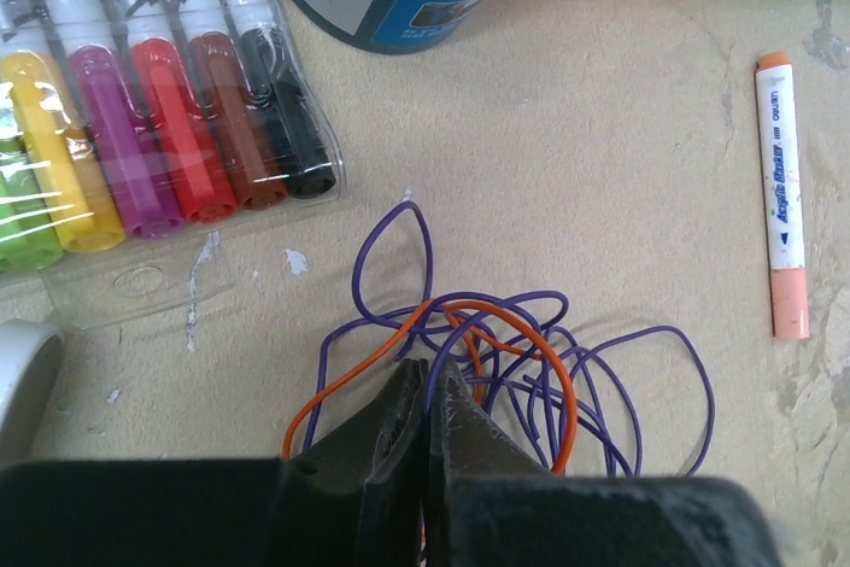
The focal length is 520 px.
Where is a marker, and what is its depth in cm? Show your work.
Pixel: (785, 193)
Edge pixels: (772, 53), (792, 339)
Apparent span = √((792 − 772)² + (339 − 53)²) = 287 px
Physical span ≈ 12.3 cm
Distance = focal length × physical span ÷ apparent span = 520 × 12.3 ÷ 287 = 22.3 cm
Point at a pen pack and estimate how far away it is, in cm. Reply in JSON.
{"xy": [133, 133], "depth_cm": 11.3}
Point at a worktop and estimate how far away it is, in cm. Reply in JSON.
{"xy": [616, 146], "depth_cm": 19.0}
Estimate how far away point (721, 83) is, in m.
0.216
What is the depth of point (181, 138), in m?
0.117
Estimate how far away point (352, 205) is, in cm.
14.8
